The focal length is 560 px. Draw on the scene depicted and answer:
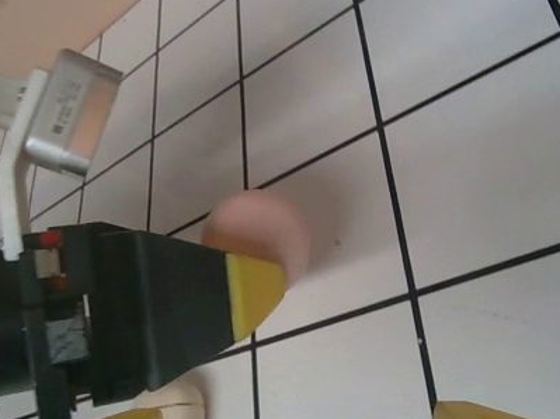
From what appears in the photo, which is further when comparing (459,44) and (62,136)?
(459,44)

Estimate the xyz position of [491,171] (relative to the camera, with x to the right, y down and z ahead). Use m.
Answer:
(0.098, -0.017, 0.255)

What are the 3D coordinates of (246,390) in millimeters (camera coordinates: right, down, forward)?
(-18, 99, 300)

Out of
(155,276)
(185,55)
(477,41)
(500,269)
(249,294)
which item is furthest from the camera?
(185,55)

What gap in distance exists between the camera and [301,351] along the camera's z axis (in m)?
0.287

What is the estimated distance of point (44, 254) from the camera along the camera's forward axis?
17.7cm

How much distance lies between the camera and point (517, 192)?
0.798 ft

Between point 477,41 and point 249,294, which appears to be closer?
point 249,294

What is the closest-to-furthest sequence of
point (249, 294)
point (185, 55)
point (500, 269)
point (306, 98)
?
1. point (249, 294)
2. point (500, 269)
3. point (306, 98)
4. point (185, 55)

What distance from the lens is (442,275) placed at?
9.90 inches

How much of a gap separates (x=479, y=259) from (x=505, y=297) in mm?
21

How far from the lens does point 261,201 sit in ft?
0.800

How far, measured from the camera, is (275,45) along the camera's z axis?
40.0 cm

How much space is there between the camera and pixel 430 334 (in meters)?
0.245

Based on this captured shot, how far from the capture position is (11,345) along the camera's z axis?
7.41 inches

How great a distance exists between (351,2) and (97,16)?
0.343m

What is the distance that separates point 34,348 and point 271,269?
0.091 m

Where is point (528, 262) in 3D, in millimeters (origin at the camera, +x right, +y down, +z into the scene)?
(104, 22, 228)

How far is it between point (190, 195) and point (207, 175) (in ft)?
0.064

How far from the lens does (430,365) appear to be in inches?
9.42

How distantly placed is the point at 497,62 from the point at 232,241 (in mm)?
159

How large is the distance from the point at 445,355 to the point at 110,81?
0.575 feet

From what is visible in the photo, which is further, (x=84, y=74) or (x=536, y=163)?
(x=536, y=163)
